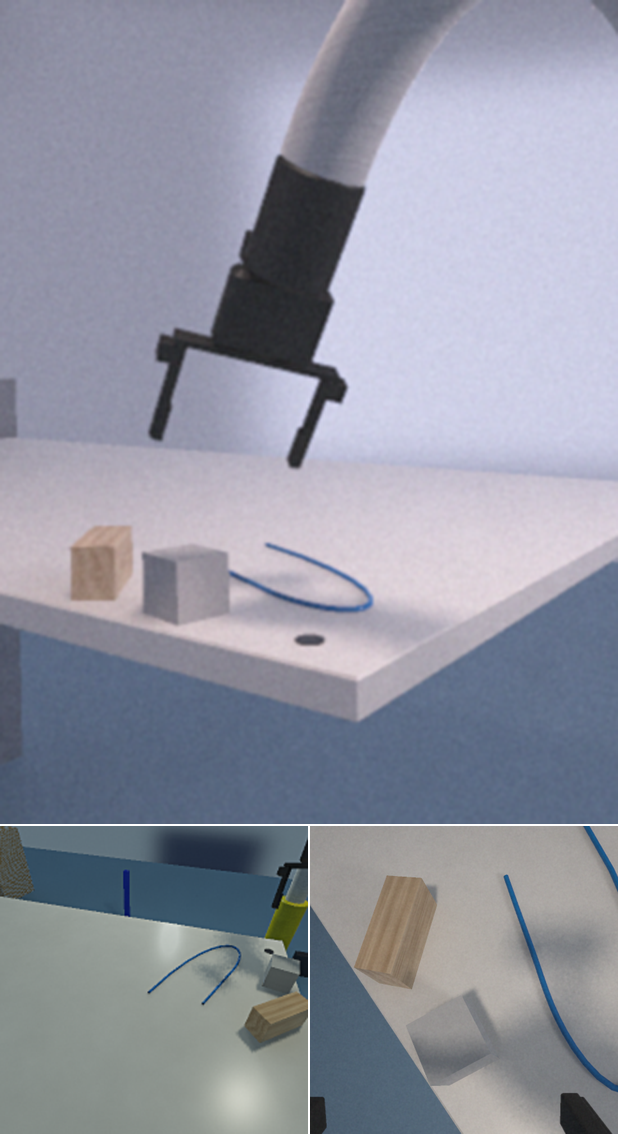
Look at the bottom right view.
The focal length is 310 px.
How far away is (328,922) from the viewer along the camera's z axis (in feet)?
1.16

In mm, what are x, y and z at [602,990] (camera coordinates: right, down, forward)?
(117, 10, 259)

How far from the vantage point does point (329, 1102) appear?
127.9 centimetres

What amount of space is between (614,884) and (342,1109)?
1318mm

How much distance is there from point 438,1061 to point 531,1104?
8.6 cm

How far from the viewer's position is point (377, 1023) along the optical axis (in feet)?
4.41

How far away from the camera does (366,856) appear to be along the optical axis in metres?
0.37

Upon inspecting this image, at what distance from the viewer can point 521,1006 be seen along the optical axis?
10.66 inches

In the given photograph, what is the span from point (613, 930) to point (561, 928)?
44 millimetres

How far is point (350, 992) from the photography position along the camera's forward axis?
142.6 centimetres

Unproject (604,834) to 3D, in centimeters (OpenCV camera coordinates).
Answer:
(14.1, -14.6, 30.6)

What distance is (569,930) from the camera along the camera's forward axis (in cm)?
28.2

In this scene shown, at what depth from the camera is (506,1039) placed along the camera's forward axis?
0.869ft

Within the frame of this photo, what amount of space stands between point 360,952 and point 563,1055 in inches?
7.64

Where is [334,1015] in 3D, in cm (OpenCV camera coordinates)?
(-59.3, 16.3, 140.6)

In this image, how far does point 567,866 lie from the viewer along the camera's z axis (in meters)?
0.30

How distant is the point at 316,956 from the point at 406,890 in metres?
1.43
